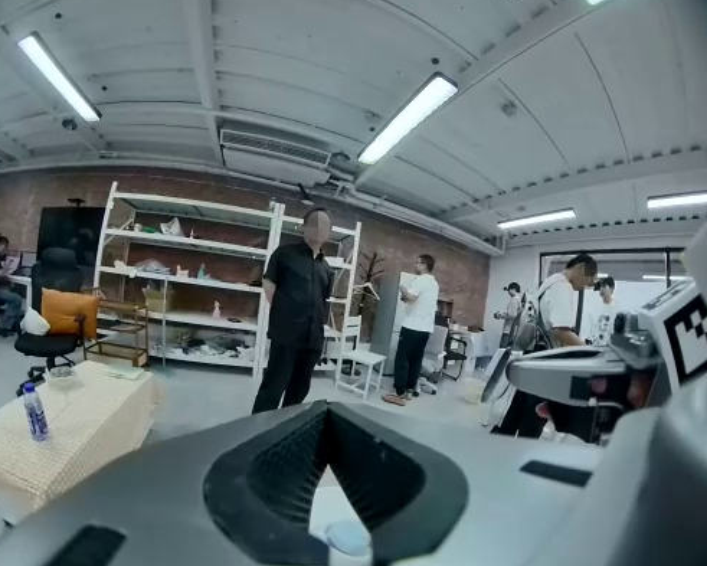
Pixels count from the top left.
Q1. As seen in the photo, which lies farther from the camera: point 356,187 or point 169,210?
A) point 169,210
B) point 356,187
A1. B

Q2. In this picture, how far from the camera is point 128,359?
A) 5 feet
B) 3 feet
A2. A

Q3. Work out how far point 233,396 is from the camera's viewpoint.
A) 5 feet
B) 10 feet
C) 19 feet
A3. A

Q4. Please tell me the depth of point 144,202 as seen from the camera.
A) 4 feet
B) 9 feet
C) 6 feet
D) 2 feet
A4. C

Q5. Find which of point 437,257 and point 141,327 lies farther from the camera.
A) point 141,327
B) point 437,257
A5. B

